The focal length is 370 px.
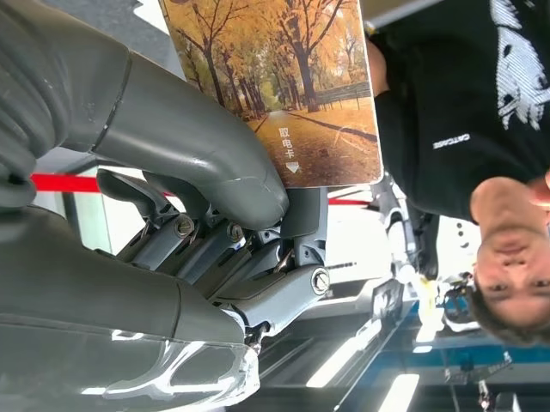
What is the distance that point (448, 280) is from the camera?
1802 mm

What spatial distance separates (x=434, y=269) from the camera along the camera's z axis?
1809 millimetres

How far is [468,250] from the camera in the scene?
1735 millimetres

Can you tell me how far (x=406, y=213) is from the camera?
1.82 meters

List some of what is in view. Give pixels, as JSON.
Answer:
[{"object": "room key", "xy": [283, 81]}]
